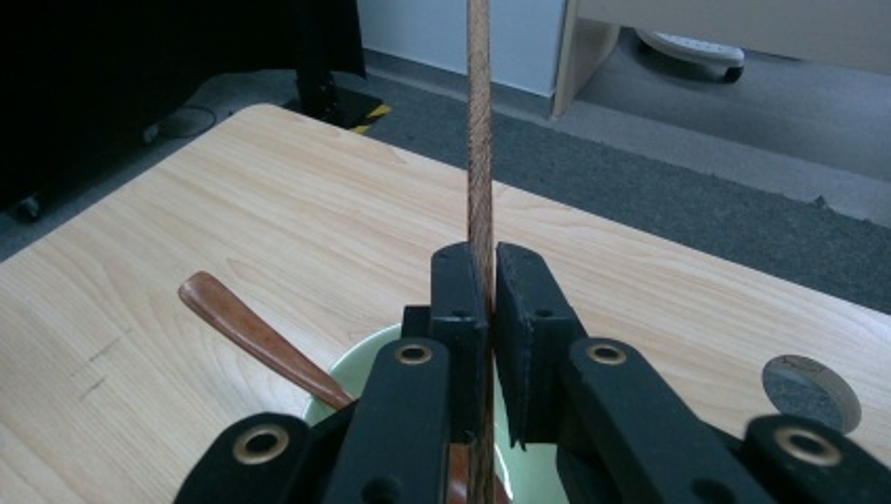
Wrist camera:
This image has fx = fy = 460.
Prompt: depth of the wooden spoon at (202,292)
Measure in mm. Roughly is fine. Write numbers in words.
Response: one hundred ninety-six millimetres

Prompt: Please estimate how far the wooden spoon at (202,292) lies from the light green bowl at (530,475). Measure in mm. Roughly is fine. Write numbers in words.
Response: one hundred seventy-three millimetres

